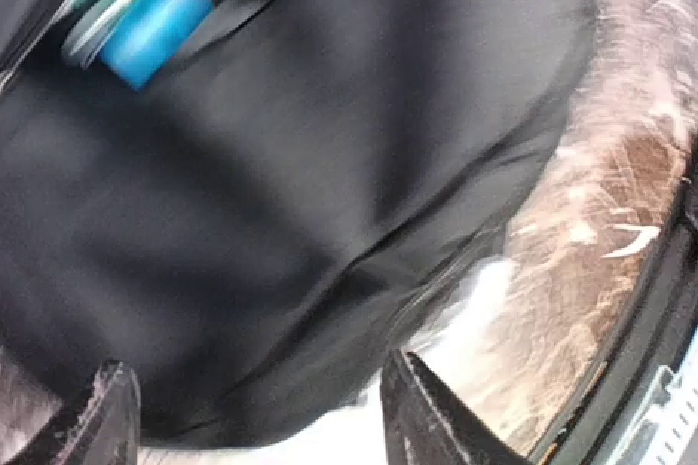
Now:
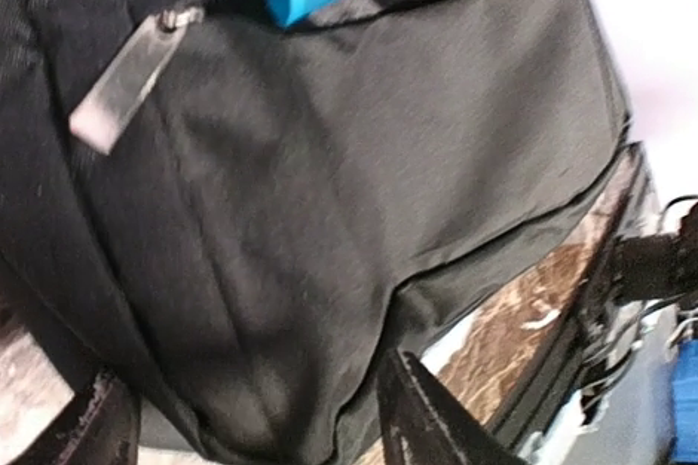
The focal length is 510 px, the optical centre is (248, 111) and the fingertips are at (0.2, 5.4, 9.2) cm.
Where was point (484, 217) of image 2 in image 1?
[419, 174]
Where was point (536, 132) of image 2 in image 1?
[452, 61]
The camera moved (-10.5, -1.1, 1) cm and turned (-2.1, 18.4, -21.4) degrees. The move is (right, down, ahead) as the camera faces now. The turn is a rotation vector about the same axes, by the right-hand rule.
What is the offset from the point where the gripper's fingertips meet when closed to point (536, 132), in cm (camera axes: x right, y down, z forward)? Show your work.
Same point in image 1: (452, 61)
Lens distortion: too large to triangulate
Depth by eye ≈ 18.6 cm
Right of the camera ≈ 11.8 cm
Down from the camera ≈ 0.9 cm
Offset = (right, down, depth) − fingertips = (11.8, 0.9, 18.6) − (0.2, 5.4, 9.2) = (11.6, -4.5, 9.4) cm
Would the fingertips close on that exact spot? no
